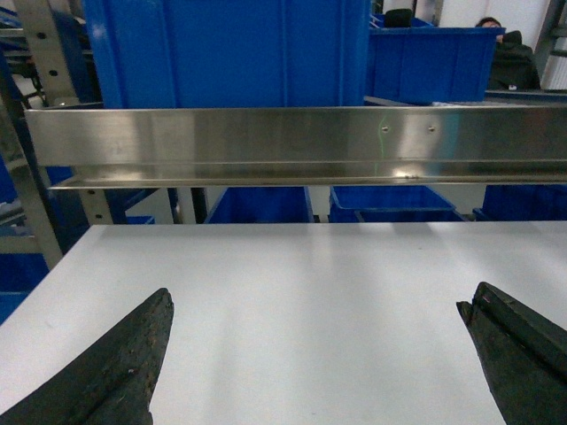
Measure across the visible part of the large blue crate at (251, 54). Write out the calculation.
Physical size ≈ 32.1 cm
Endpoints: (94, 54), (367, 54)
Apparent size = 367 - 94 = 273 px
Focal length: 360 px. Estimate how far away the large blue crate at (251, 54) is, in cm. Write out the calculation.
Depth = focal length · physical size / apparent size = 360 · 32.1 / 273 = 42.3 cm
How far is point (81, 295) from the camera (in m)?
0.42
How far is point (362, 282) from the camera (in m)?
0.43
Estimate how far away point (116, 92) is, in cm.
42.9
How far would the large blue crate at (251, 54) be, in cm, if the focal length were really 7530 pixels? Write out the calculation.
Depth = focal length · physical size / apparent size = 7530 · 32.1 / 273 = 885.4 cm
